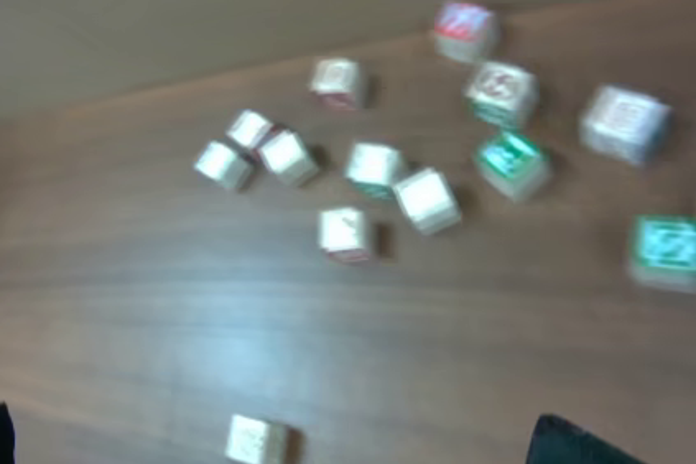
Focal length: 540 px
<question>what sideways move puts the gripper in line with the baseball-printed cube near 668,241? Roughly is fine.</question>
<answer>22cm right</answer>
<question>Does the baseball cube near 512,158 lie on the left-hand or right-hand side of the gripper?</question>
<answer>right</answer>
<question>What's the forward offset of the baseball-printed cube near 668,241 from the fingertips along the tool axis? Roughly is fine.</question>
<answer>about 20cm</answer>
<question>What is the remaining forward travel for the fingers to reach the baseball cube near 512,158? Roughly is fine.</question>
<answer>about 28cm</answer>
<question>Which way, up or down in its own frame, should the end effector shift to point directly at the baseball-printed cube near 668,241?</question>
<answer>down</answer>
